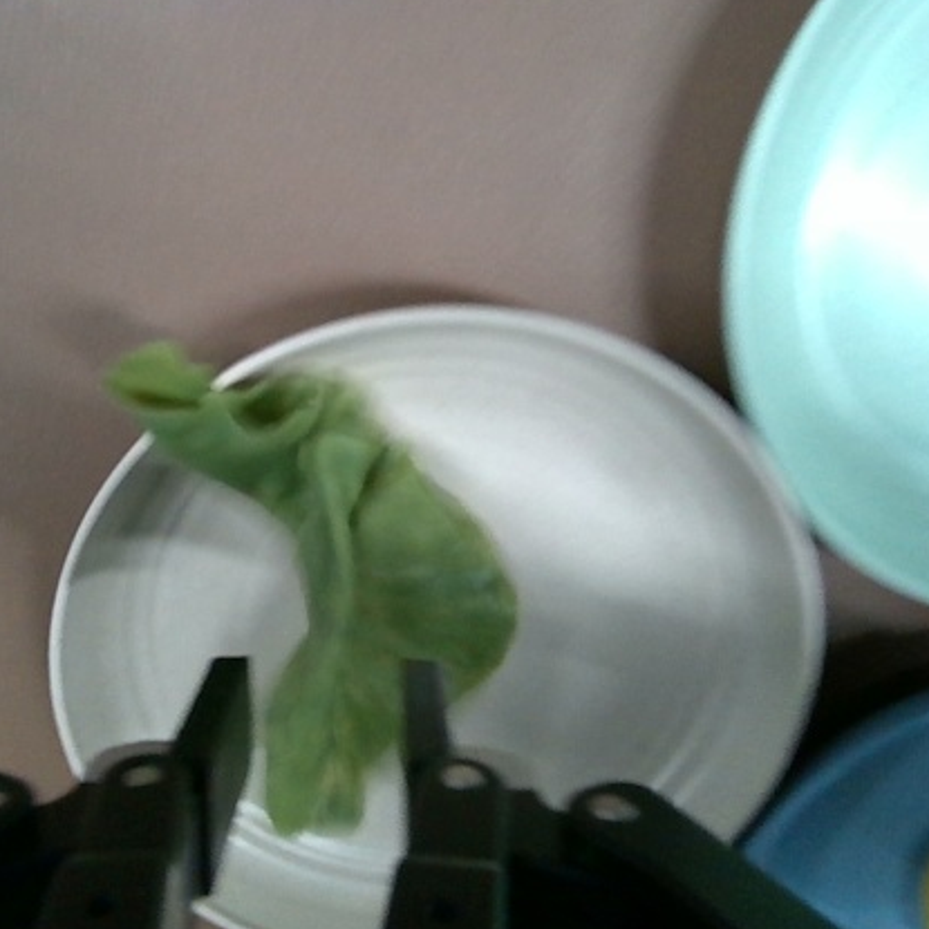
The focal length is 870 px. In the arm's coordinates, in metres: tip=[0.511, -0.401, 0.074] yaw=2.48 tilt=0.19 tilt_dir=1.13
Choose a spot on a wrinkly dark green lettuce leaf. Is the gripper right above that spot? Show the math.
Wrinkly dark green lettuce leaf: pixel (404, 578)
Going straight down, the gripper lands at: (326, 619)
Gap right in the image ~ 0.019 m
Gap up in the image ~ 0.010 m
Image right, in the arm's axes = (cos(yaw), sin(yaw)) = (cos(2.48), sin(2.48)) = (-0.789, 0.614)
Image up, in the arm's axes = (-sin(yaw), cos(yaw)) = (-0.614, -0.789)
Move = gap right * image right + gap up * image up = 0.019 * (-0.789, 0.614) + 0.010 * (-0.614, -0.789) = (-0.021, 0.004) m
New position = tip + move = (0.511, -0.401) + (-0.021, 0.004) = (0.490, -0.397) m
Distance to move = sqrt((-0.021)**2 + 0.004**2) = 0.021 m
Lined up (within 0.02 m)? 0.021 >= 0.02, so no
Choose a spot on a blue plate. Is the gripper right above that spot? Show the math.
Blue plate: pixel (851, 836)
Going straight down, the gripper lands at: (326, 619)
Gap right in the image ~ 0.153 m
Gap up in the image ~ -0.092 m
Image right, in the arm's axes = (cos(yaw), sin(yaw)) = (cos(2.48), sin(2.48)) = (-0.789, 0.614)
Image up, in the arm's axes = (-sin(yaw), cos(yaw)) = (-0.614, -0.789)
Move = gap right * image right + gap up * image up = 0.153 * (-0.789, 0.614) + (-0.092) * (-0.614, -0.789) = (-0.064, 0.167) m
New position = tip + move = (0.511, -0.401) + (-0.064, 0.167) = (0.447, -0.234) m
Distance to move = sqrt((-0.064)**2 + 0.167**2) = 0.179 m
Lined up (within 0.02 m)? 0.179 >= 0.02, so no
